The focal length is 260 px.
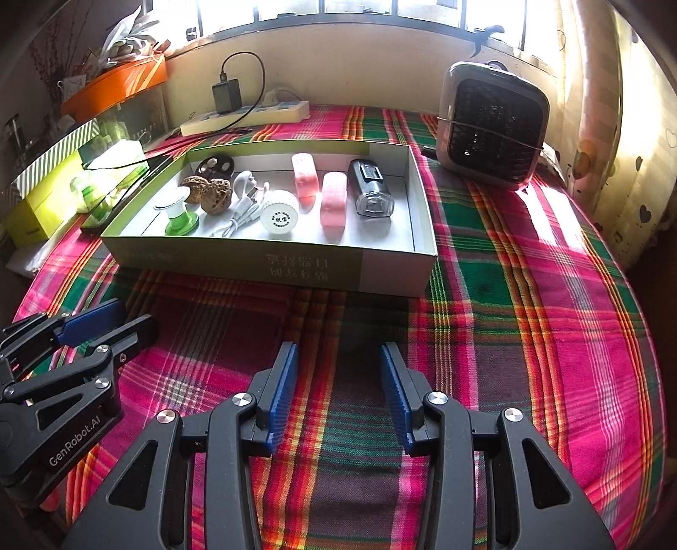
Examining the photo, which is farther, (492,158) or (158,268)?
(492,158)

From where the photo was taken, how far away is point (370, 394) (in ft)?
0.379

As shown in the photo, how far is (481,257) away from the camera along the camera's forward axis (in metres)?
0.171

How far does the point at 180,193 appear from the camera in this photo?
0.170 meters

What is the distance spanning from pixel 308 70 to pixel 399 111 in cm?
20.7

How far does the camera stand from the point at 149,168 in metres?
0.289

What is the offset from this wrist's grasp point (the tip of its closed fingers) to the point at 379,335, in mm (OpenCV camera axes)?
(22, -9, 6)

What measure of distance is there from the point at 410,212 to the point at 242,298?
0.458 ft

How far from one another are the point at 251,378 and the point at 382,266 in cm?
8.7

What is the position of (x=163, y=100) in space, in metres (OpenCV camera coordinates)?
(-0.423, -0.450, 0.411)

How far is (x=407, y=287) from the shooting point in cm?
14.1

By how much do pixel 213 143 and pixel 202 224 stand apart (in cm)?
24.0

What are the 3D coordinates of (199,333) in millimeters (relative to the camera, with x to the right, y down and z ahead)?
(-80, 29, 135)

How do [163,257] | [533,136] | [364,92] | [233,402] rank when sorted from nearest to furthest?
[233,402] < [163,257] < [533,136] < [364,92]

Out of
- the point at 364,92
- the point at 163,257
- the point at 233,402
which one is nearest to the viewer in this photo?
the point at 233,402

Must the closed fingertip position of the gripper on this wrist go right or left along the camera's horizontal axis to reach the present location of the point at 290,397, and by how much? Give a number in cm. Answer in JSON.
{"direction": "left", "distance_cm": 2.0}

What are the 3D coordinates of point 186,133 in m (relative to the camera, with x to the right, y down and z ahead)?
(-0.300, -0.300, 0.392)

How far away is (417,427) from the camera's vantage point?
6.9 cm

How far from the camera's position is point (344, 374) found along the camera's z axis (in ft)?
0.401

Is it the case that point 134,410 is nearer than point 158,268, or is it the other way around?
point 134,410

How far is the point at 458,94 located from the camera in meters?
0.182

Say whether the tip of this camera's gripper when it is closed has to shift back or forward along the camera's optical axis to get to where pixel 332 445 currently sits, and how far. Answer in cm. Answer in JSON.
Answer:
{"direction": "back", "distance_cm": 2.9}

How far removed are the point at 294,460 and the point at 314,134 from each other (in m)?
0.367

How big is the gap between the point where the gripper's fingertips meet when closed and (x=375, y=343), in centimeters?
2.0

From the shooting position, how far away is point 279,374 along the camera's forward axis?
0.093 metres

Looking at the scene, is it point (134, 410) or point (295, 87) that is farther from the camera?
point (295, 87)

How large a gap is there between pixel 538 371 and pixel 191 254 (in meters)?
0.222
